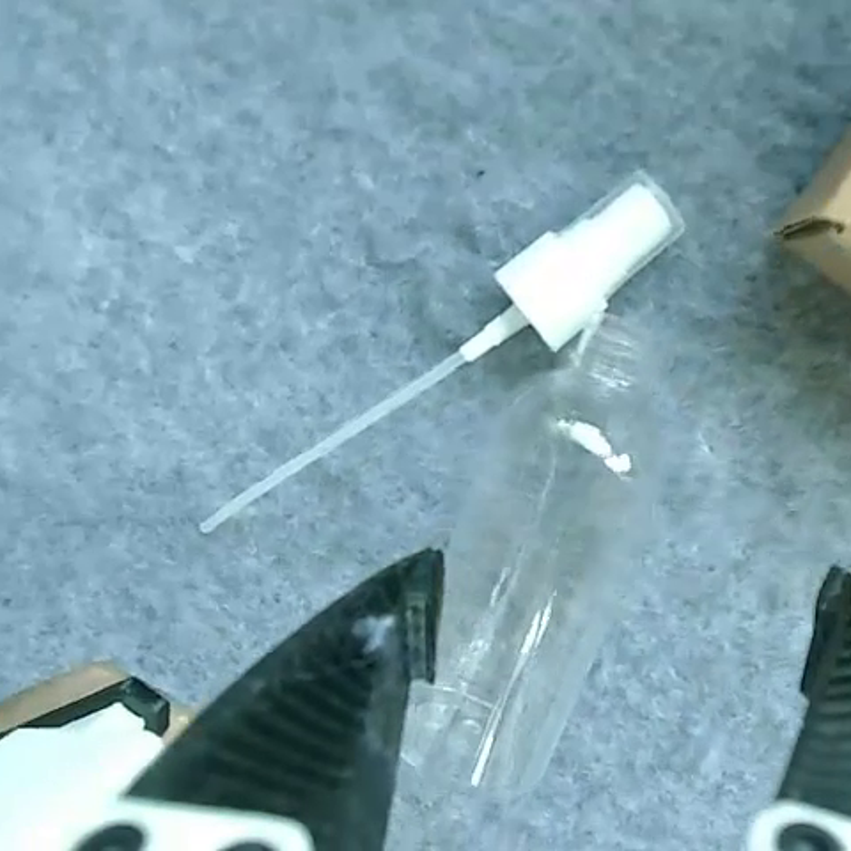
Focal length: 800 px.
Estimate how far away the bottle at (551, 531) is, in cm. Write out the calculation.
Real size ≈ 13.3 cm
Opposite edges: (455, 784), (630, 328)
Size in the image = √((630 − 455)² + (784 − 328)²) = 488 px
Depth = focal length × real size ÷ size in the image = 800 × 13.3 ÷ 488 = 21.8 cm
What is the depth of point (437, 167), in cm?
19.2
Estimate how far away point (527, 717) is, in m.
0.21
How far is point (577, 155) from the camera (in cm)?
18.9
